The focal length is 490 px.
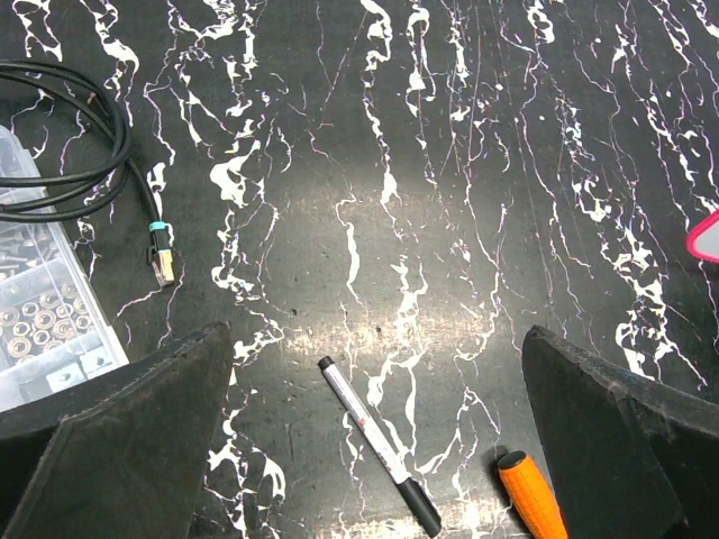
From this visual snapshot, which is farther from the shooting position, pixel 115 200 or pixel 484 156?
pixel 484 156

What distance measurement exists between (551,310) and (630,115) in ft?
0.745

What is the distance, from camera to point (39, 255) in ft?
1.001

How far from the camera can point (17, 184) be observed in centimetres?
29.3

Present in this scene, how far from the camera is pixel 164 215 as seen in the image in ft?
1.190

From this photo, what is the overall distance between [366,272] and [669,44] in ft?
1.389

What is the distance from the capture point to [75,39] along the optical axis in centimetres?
39.3

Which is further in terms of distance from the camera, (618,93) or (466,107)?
(618,93)

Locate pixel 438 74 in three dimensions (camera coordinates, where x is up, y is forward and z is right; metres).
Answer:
(0.177, 0.438, 0.073)

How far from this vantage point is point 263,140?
39.2 centimetres

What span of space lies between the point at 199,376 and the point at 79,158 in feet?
1.025

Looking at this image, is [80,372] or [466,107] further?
[466,107]

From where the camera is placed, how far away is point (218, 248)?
362 millimetres

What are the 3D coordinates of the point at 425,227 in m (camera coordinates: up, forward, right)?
(0.034, 0.392, 0.054)

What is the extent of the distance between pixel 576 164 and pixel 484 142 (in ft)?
0.295

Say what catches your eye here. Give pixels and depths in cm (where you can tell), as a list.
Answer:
- black cable (84, 179)
- black marker (376, 444): 33.1 cm

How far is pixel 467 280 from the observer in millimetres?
385

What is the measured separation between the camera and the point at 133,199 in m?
0.363
